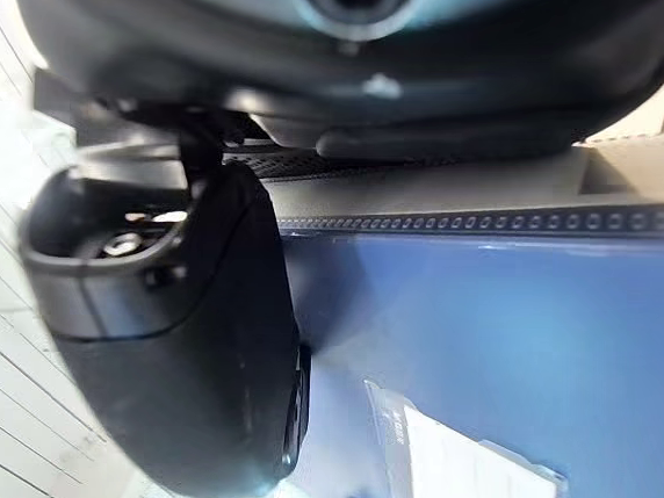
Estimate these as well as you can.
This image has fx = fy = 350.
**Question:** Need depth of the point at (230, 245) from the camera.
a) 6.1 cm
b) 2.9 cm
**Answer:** a

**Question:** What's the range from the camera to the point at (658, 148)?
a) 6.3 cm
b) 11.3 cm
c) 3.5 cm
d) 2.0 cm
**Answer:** a

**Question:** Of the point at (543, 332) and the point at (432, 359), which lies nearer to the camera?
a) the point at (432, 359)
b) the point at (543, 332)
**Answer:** b

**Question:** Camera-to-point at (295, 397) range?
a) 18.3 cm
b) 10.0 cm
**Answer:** b

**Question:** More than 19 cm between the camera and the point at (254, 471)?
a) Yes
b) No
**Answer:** b

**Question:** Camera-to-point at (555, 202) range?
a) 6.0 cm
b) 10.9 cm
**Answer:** a

